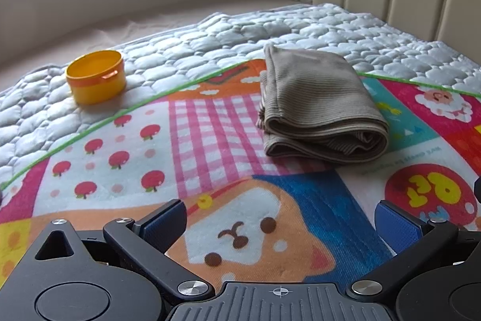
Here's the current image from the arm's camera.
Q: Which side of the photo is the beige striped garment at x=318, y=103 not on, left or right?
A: Left
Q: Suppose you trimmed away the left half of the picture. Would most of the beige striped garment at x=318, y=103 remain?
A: Yes
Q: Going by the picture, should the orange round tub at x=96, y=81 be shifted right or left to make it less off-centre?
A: Right
